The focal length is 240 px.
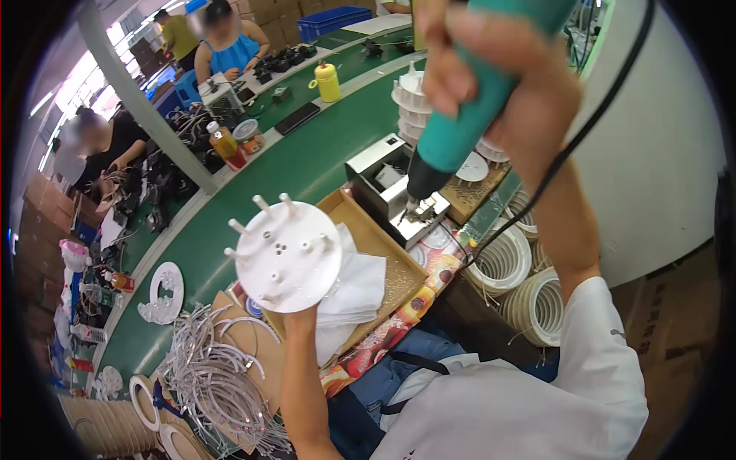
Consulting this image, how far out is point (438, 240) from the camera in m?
0.520

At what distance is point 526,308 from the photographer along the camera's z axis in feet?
1.585

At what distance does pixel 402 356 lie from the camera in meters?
0.531

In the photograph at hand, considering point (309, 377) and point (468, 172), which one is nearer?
point (309, 377)

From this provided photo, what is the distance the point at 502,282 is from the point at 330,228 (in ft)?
1.803

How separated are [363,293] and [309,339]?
19.6cm

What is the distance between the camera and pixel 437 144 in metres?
0.132

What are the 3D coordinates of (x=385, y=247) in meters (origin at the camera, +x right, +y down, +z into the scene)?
(0.027, 0.045, 0.493)

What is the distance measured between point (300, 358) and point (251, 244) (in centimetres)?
15.7

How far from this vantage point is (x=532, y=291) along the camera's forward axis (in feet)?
1.610

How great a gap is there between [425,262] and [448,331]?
0.821m

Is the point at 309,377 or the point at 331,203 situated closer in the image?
the point at 309,377

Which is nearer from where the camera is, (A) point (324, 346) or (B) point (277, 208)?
(B) point (277, 208)

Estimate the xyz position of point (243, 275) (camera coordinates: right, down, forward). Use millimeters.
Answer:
(-122, 47, 195)

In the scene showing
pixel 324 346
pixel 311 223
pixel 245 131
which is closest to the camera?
pixel 311 223

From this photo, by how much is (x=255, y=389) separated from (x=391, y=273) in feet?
1.343

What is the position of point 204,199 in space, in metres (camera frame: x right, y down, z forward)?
(-0.527, -0.083, 0.599)

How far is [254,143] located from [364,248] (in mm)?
471

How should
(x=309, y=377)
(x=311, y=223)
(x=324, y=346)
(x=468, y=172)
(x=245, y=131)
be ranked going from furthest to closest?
(x=245, y=131) > (x=468, y=172) > (x=324, y=346) > (x=309, y=377) > (x=311, y=223)

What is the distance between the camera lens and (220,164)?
647 millimetres

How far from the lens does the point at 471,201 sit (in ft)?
1.805

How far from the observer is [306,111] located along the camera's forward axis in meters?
0.710

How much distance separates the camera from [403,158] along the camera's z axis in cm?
50.2
